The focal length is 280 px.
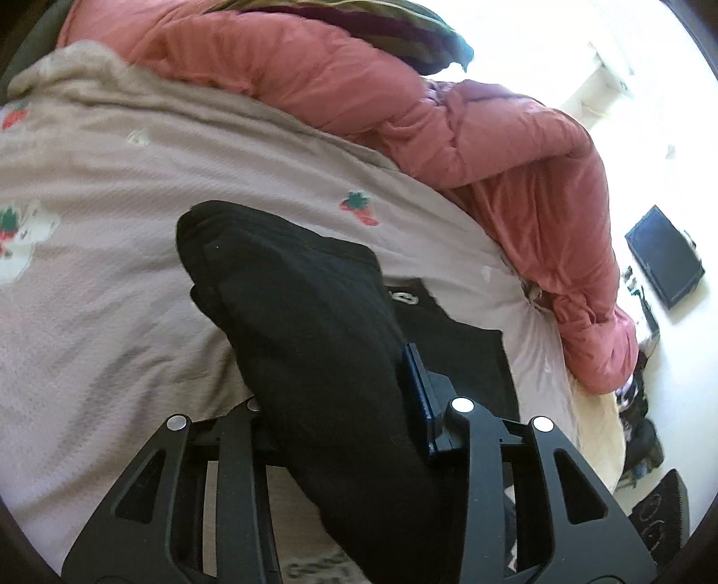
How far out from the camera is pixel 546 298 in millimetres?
598

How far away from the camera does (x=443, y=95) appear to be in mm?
427

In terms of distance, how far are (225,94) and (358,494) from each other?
444 millimetres

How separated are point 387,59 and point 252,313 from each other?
500 mm

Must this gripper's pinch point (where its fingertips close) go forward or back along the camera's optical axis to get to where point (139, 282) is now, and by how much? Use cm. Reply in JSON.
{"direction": "forward", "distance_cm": 2.8}

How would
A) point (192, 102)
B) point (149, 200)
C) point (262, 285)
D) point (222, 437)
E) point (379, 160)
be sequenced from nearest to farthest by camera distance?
point (222, 437) < point (262, 285) < point (149, 200) < point (192, 102) < point (379, 160)

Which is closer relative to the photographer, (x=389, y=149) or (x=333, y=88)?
(x=333, y=88)

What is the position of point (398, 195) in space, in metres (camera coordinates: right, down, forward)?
(0.068, -0.153, 0.445)

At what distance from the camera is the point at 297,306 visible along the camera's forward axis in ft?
0.287

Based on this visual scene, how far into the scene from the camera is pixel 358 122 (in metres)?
0.395

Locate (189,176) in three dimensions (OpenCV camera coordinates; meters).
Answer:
(-0.172, -0.112, 0.227)

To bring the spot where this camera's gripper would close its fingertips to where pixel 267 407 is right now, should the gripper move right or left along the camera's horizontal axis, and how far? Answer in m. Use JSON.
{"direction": "left", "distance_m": 0.027}

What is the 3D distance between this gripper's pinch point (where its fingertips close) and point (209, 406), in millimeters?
107

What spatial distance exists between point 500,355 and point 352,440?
349 millimetres

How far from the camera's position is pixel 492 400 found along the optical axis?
0.286m

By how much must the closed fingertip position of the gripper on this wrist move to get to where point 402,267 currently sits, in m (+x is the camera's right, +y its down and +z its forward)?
(0.055, -0.059, 0.207)

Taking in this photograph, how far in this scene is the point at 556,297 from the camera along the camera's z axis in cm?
57.8

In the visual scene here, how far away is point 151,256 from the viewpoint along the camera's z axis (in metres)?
0.172

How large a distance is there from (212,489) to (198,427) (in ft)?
0.365

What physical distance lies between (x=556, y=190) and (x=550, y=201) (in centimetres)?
3.0

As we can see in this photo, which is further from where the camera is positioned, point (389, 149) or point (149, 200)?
point (389, 149)

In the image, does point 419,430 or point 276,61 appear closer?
point 419,430

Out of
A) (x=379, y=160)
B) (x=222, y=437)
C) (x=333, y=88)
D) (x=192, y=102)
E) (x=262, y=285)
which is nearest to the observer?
(x=222, y=437)

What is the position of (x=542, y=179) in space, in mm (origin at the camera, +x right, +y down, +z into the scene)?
(387, -226, 454)

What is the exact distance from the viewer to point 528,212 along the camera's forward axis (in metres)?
0.505

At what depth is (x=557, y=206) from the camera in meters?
0.437
